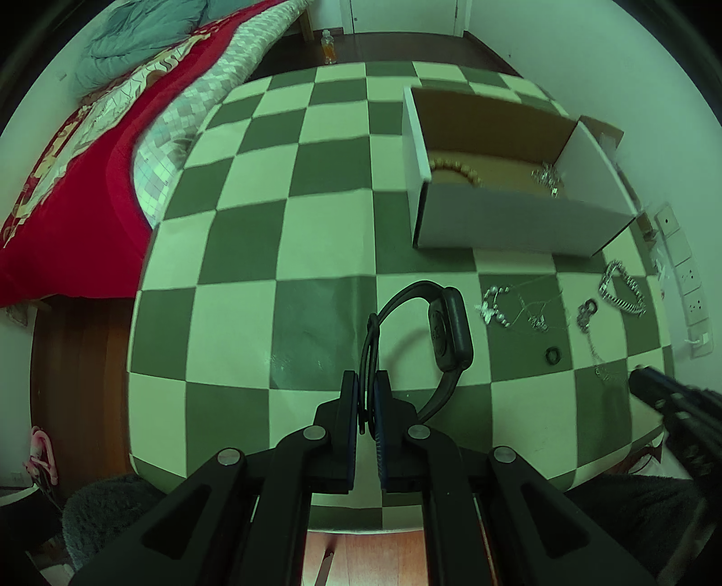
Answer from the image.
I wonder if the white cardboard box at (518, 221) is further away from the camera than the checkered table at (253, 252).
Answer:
No.
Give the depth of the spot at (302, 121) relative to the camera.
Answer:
26.5 cm.
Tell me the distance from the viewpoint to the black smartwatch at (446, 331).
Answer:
11.9 cm.
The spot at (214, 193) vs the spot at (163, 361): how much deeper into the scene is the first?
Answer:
5.2 cm.
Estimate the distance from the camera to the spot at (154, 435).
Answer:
16.5 cm.
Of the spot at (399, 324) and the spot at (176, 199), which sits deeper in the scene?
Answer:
The spot at (176, 199).
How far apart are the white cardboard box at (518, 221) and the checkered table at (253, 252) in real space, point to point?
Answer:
20.3 cm.
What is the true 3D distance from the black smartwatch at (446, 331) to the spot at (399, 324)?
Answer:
6.7 cm.
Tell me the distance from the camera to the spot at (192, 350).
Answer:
18.7 cm.
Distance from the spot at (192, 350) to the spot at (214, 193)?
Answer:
16.0 cm.
